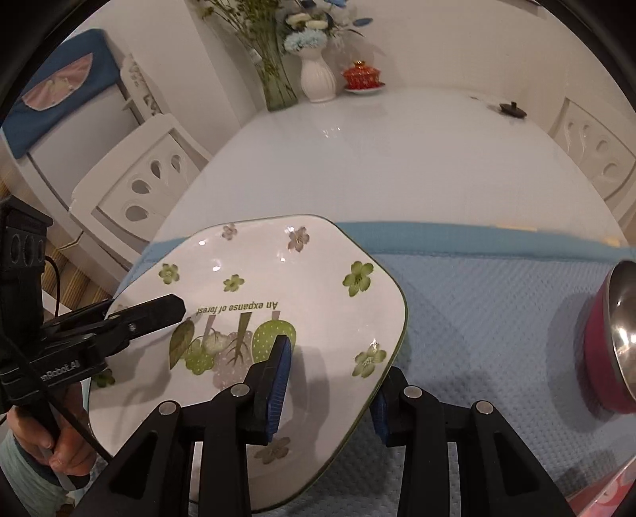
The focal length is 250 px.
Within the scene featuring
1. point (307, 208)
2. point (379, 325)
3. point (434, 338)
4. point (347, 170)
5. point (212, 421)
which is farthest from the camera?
point (347, 170)

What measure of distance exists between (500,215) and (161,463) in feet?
0.97

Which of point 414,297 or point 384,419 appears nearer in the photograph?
point 384,419

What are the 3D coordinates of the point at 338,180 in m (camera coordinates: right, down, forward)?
(0.023, -0.122, 0.278)

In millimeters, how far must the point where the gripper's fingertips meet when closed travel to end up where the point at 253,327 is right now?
47

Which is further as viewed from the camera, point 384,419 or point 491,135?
point 491,135

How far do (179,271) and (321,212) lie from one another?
0.495ft

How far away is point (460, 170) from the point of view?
9.68 inches

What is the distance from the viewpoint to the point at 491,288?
0.15 metres

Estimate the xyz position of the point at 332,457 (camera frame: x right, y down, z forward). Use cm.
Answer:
(0.5, 6.6, 7.5)

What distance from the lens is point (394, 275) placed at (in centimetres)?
17.9

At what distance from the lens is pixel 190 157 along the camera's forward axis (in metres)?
0.48

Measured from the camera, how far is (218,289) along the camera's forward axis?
0.17m

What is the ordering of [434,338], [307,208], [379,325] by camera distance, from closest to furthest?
[379,325] → [434,338] → [307,208]

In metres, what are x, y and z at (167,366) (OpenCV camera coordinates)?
(-0.107, 0.060, 0.142)

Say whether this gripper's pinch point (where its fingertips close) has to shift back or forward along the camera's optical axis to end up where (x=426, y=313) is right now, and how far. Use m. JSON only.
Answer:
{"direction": "forward", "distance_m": 0.028}

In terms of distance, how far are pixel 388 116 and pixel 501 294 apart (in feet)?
1.30

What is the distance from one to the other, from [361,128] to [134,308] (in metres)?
0.42

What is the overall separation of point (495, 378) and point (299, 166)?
33.7 centimetres

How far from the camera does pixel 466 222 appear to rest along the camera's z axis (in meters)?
0.20

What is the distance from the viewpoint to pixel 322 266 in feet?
0.51

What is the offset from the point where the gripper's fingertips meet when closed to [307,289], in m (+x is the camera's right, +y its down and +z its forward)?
(-0.008, -0.032, 0.024)

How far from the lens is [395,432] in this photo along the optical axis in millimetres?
63

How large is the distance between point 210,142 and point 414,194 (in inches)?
24.12

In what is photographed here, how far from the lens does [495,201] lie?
0.676ft

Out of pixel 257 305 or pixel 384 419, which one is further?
pixel 257 305

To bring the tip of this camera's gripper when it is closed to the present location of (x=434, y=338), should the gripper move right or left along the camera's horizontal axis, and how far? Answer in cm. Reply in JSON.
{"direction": "right", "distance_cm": 7.5}
